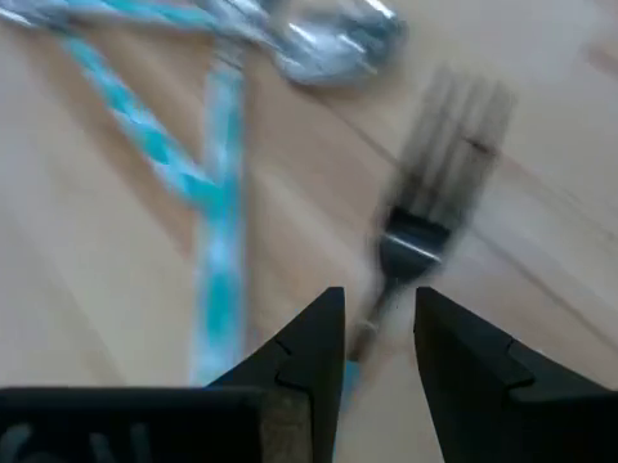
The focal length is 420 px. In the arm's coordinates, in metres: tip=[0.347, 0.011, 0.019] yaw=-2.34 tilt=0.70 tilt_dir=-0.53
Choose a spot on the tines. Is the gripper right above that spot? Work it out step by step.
Tines: at (458, 122)
Spot straight below the gripper: (392, 315)
Offset right in the image ≈ 0.026 m
Offset up in the image ≈ 0.067 m
Image right, in the arm's axes = (cos(yaw), sin(yaw)) = (cos(-2.34), sin(-2.34)) = (-0.696, -0.718)
Image up, in the arm's axes = (-sin(yaw), cos(yaw)) = (0.718, -0.696)
Move = offset right × image right + offset up × image up = 0.026 × (-0.696, -0.718) + 0.067 × (0.718, -0.696) = (0.030, -0.065) m
Target = tip + move = (0.347, 0.011) + (0.030, -0.065) = (0.377, -0.054) m
Distance to move = √(0.030² + (-0.065)²) = 0.072 m
Lined up (within 0.02 m)? 0.072 ≥ 0.02, so no
